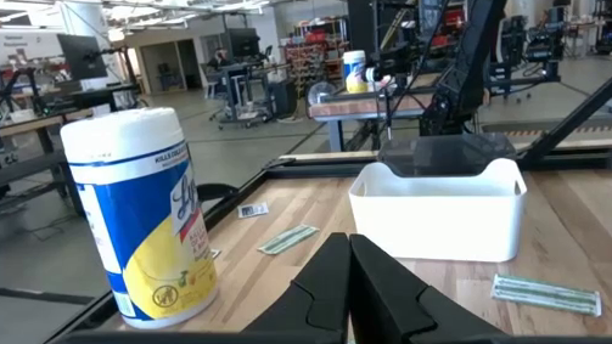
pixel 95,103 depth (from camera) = 272.8 cm.
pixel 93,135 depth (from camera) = 32.7 cm.
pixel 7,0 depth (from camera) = 437.0 cm.
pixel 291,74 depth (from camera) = 496.6 cm.
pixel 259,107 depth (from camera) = 499.0 cm.
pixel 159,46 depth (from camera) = 508.8 cm.
